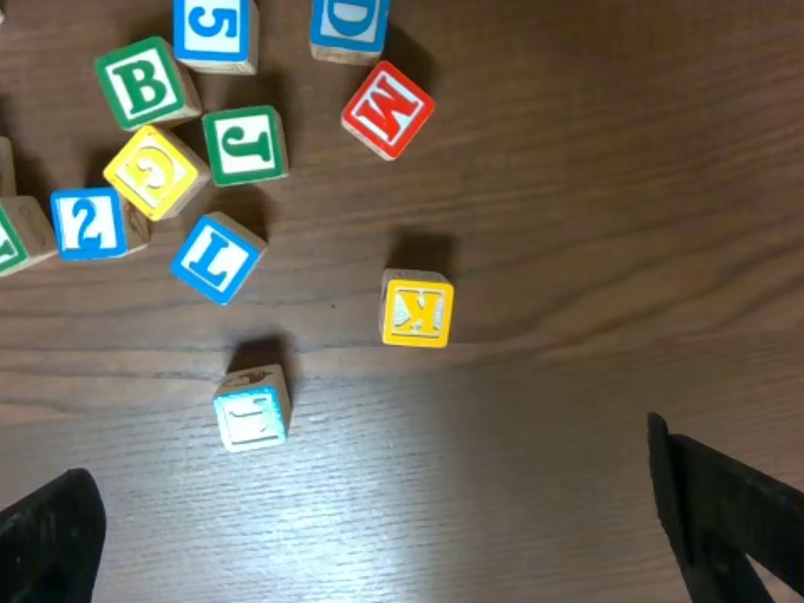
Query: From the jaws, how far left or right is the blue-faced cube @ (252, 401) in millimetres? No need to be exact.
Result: 51 mm to the left
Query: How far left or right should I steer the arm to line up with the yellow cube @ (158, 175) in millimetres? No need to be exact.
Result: 87 mm to the left
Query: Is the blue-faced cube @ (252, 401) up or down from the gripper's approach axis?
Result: down
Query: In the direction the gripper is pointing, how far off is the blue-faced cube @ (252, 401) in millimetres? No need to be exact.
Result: 139 mm
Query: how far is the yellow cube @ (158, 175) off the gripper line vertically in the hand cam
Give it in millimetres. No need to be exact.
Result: 23 mm up
